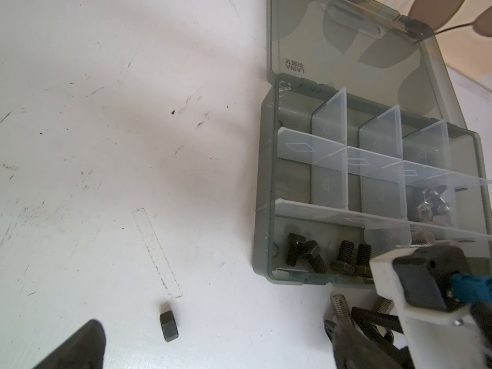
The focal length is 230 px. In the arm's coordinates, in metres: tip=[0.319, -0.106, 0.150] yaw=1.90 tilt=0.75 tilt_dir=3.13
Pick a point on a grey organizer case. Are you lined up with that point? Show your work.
Grey organizer case: pixel (261, 212)
Going straight down, the gripper lands at: (177, 292)
Error right in the picture ≈ 0.079 m
Error up in the picture ≈ 0.074 m
Picture right, in the arm's axes = (cos(yaw), sin(yaw)) = (cos(1.90), sin(1.90)) = (-0.323, 0.946)
Picture up, in the arm's axes = (-sin(yaw), cos(yaw)) = (-0.946, -0.323)
Move = error right × picture right + error up × picture up = 0.079 × (-0.323, 0.946) + 0.074 × (-0.946, -0.323) = (-0.096, 0.051) m
Target = tip + move = (0.319, -0.106) + (-0.096, 0.051) = (0.223, -0.055) m
Length of the move = √((-0.096)² + 0.051²) = 0.109 m
Lined up (within 0.02 m)? 0.109 ≥ 0.02, so no
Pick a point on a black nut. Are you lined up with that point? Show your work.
Black nut: pixel (169, 325)
Going straight down, the gripper lands at: (177, 292)
Error right in the picture ≈ -0.008 m
Error up in the picture ≈ -0.023 m
Picture right, in the arm's axes = (cos(yaw), sin(yaw)) = (cos(1.90), sin(1.90)) = (-0.323, 0.946)
Picture up, in the arm's axes = (-sin(yaw), cos(yaw)) = (-0.946, -0.323)
Move = error right × picture right + error up × picture up = -0.008 × (-0.323, 0.946) + (-0.023) × (-0.946, -0.323) = (0.024, 0.000) m
Target = tip + move = (0.319, -0.106) + (0.024, 0.000) = (0.343, -0.106) m
Length of the move = √(0.024² + 0.000²) = 0.024 m
Lined up (within 0.02 m)? 0.024 ≥ 0.02, so no
